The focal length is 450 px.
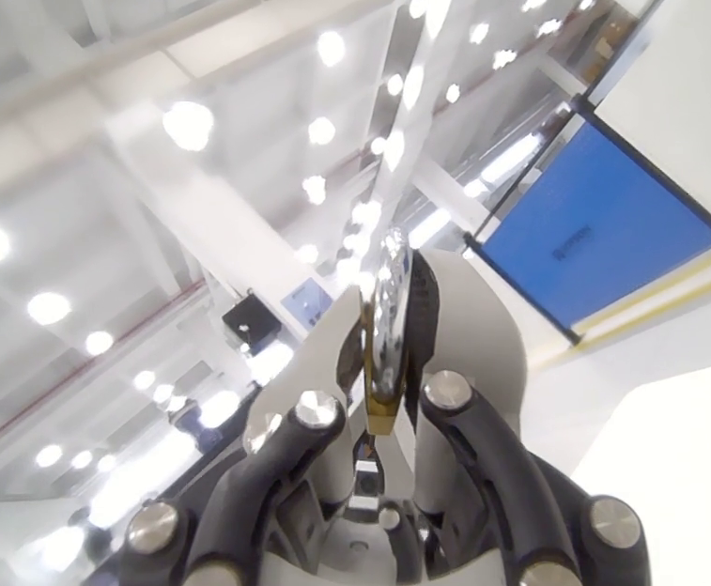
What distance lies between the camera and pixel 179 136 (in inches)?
152.57

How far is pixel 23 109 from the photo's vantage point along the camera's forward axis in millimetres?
3093

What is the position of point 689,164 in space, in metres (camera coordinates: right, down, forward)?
(1.600, -0.616, 1.981)

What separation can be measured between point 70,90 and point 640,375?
393.7 centimetres

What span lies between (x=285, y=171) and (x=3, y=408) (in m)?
3.98

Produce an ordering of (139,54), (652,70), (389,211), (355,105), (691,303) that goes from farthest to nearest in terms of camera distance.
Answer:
(389,211) → (355,105) → (139,54) → (691,303) → (652,70)

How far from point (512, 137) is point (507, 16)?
186.3cm

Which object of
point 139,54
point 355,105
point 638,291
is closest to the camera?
point 638,291

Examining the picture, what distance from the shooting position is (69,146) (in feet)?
10.03

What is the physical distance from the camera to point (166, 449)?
21.344ft

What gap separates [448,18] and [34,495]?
7.61m

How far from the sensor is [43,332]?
475.0cm

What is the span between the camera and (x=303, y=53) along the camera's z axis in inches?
168.77

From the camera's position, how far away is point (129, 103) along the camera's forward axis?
10.555 ft

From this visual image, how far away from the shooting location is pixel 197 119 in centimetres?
392.2

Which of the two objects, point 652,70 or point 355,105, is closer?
point 652,70

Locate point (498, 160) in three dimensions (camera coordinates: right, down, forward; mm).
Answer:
(2278, -2108, 6992)

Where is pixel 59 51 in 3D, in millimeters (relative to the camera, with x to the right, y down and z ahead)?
(-2064, -1687, 3258)

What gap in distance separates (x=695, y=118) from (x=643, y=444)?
199.6cm

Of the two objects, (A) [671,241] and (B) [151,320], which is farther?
(B) [151,320]

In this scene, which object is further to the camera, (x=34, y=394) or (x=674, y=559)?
(x=34, y=394)

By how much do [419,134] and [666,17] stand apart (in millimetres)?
4184

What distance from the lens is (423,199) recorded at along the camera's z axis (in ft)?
22.70
